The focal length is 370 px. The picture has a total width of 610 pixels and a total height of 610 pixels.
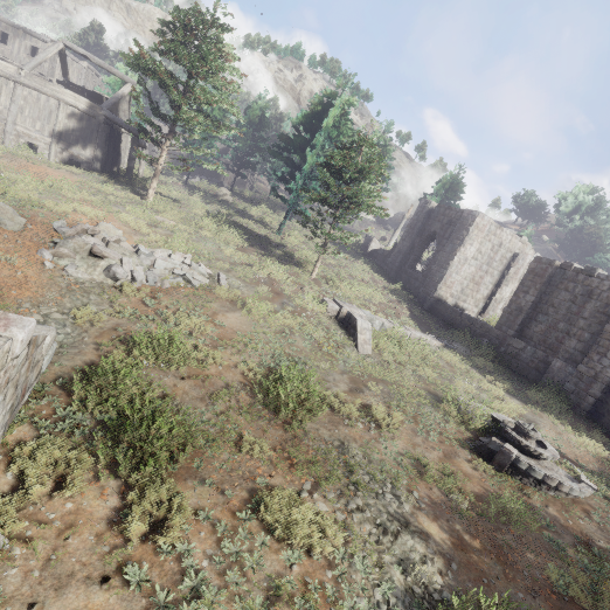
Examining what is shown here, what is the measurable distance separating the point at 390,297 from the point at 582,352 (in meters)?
10.00

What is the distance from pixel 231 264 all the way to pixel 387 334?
25.7 feet

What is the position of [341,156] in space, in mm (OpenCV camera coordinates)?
(1727, -6979, 18072)

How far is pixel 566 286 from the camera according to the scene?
727 inches

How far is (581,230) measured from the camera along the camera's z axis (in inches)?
2646

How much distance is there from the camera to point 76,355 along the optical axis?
820 centimetres

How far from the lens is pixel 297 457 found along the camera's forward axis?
7914 millimetres

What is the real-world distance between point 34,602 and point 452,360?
16.4 metres

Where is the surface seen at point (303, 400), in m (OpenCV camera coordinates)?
(-0.05, 2.52, 9.69)

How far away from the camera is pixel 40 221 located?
12.8m

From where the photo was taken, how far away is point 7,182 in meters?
14.9

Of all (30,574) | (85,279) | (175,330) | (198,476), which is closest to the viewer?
(30,574)

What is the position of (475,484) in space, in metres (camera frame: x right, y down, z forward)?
(4.24, 4.50, 9.17)

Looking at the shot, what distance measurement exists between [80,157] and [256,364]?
22.1 meters

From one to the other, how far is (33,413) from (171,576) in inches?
149

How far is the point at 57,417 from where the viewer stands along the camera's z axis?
21.6 ft

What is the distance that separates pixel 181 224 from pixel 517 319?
18.4m

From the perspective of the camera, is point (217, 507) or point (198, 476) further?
point (198, 476)

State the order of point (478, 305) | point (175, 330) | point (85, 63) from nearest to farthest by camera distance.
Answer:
point (175, 330) < point (478, 305) < point (85, 63)

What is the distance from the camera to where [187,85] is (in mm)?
21203

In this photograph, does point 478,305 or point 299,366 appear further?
point 478,305

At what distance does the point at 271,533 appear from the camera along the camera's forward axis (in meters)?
6.03
